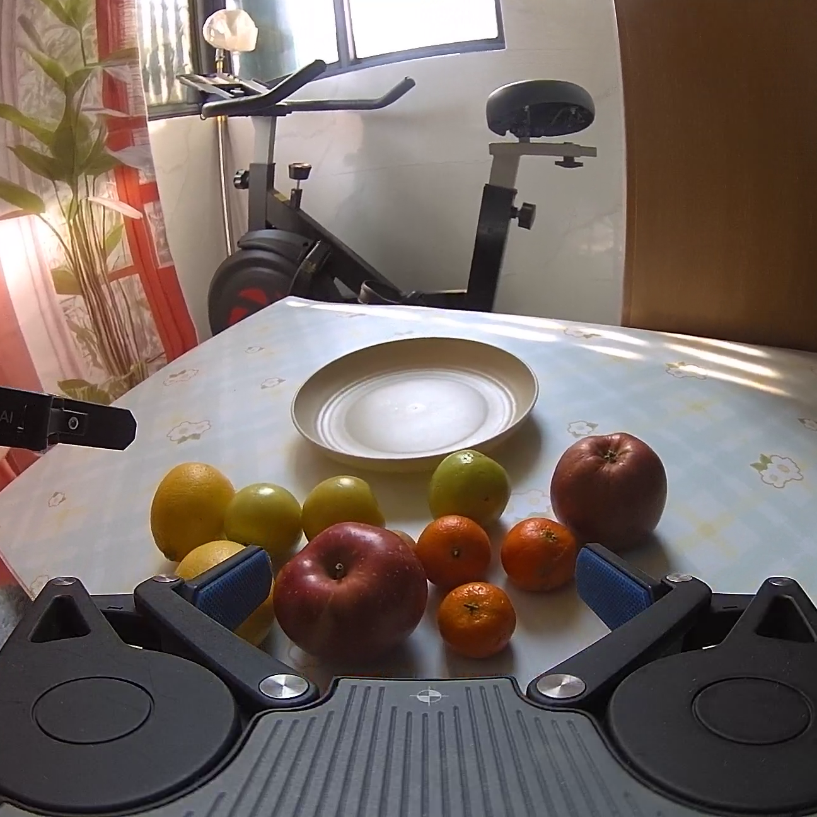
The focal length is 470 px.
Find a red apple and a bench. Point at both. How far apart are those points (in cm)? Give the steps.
Red apple: at (348, 594), depth ≈ 18.0 cm
Bench: at (728, 426), depth ≈ 33.2 cm
Offset across the image ≈ 29.2 cm
Depth offset = 33.2 − 18.0 = 15.2 cm
Distance = √(offset across the image² + depth offset²) = √(29.2² + 15.2²) = 32.9 cm
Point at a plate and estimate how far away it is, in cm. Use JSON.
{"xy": [415, 402], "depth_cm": 40.0}
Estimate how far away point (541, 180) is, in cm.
101.6
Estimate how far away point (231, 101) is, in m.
0.67
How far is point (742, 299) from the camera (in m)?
0.47
